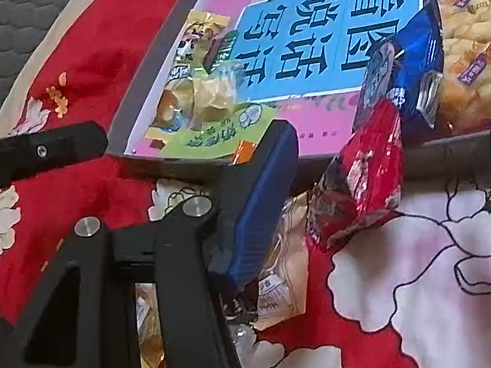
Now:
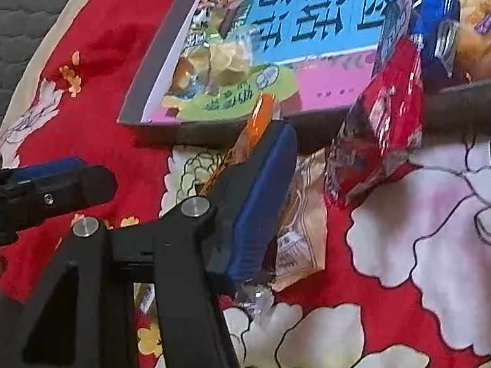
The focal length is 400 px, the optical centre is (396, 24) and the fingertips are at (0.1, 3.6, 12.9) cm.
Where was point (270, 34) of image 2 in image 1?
[254, 69]
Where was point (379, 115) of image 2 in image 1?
[357, 176]
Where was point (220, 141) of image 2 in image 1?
[203, 178]
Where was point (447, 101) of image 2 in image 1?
[429, 153]
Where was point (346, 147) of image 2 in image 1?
[326, 198]
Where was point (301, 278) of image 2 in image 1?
[282, 319]
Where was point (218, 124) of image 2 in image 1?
[201, 162]
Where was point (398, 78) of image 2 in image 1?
[376, 140]
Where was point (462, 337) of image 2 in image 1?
out of view
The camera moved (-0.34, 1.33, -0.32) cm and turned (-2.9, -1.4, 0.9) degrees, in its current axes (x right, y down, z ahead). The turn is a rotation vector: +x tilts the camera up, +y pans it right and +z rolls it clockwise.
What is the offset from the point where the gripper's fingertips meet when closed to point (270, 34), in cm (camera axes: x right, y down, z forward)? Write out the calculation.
Match in image 1: (254, 69)
Lens distortion: too large to triangulate
Depth ≈ 28.5 cm
Right of the camera ≈ -9.3 cm
Down from the camera ≈ 0.8 cm
Offset = (right, down, depth) - fingertips = (-9.3, 0.8, 28.5) - (0.1, 3.6, 12.9) = (-9.4, -2.8, 15.6) cm
Would closing now pinch that exact spot? no
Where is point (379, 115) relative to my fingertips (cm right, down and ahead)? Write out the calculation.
Match in image 1: (357, 176)
Lens distortion: too large to triangulate
Depth ≈ 12.5 cm
Right of the camera = (x - centre x) × depth / focal length = (379 - 396) × 12.5 / 400 = -0.5 cm
Down from the camera = (y - centre y) × depth / focal length = (115 - 24) × 12.5 / 400 = 2.8 cm
Offset = (right, down, depth) - fingertips = (-0.5, 2.8, 12.5) - (0.1, 3.6, 12.9) = (-0.6, -0.8, -0.4) cm
Would closing now pinch that exact spot? yes
